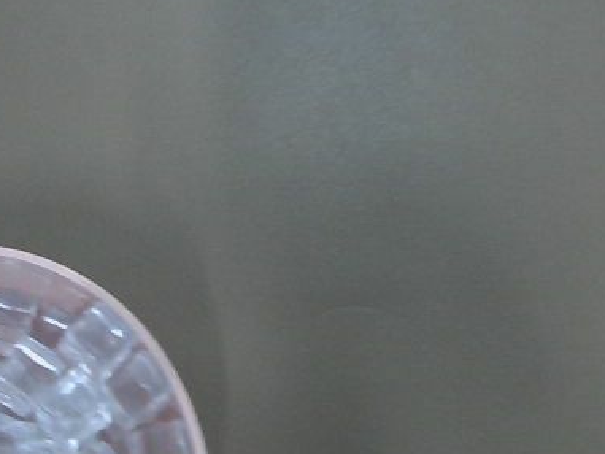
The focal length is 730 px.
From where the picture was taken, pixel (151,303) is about 0.37 m away.
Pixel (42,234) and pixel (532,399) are 0.26 m apart.
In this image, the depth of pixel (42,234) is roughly 0.38 m.
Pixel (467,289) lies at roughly 0.36 m from the camera.
